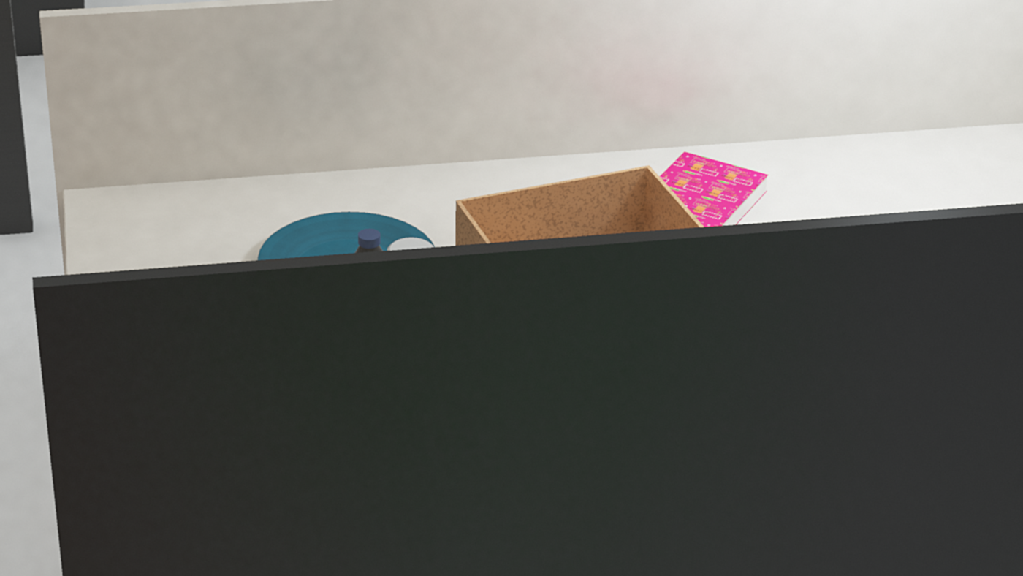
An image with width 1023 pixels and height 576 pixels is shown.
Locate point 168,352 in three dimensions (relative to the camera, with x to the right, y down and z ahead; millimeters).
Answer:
(-358, 68, 2507)

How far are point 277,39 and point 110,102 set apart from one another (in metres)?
0.265

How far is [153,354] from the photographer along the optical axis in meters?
2.505

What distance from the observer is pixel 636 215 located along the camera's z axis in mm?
3513

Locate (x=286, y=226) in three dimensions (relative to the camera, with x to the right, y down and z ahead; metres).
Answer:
(-0.329, -0.090, 3.510)

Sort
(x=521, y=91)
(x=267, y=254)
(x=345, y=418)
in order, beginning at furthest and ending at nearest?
(x=521, y=91) > (x=267, y=254) > (x=345, y=418)

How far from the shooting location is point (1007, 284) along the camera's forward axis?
8.697ft

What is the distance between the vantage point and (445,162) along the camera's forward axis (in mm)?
3715

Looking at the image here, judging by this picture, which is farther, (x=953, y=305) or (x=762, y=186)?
(x=762, y=186)

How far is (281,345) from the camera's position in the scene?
252.6 centimetres

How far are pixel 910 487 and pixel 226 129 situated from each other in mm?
1308

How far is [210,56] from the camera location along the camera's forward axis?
3548mm

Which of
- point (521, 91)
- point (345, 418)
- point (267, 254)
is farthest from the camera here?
point (521, 91)

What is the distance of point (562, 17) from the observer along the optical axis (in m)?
3.615

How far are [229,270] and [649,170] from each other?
1.122 meters

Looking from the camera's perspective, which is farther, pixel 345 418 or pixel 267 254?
pixel 267 254

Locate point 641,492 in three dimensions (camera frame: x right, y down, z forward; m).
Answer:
(0.147, 0.231, 2.718)

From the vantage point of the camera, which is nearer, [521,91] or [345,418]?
[345,418]

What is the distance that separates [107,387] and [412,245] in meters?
0.830

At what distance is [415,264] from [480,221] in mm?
917

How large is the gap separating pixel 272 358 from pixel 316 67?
113.0 cm

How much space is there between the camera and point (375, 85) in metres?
3.621

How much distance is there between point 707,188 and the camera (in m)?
3.607
